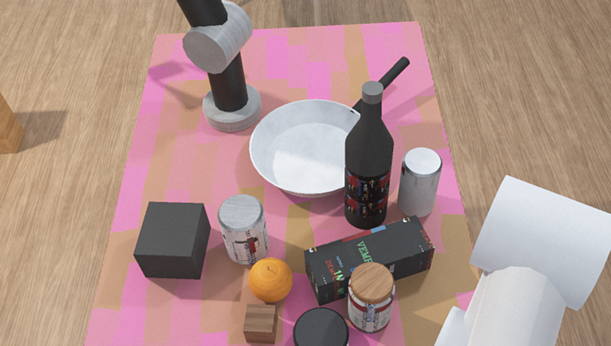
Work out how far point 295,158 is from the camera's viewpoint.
Approximately 1.110 m.
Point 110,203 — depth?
That's 1.971 m.
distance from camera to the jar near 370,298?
It's roughly 0.795 m from the lens.
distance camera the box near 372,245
Close to 0.903 m.
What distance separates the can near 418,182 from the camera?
Roughly 0.930 m from the viewpoint.
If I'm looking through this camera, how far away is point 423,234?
Its depth is about 0.911 m.
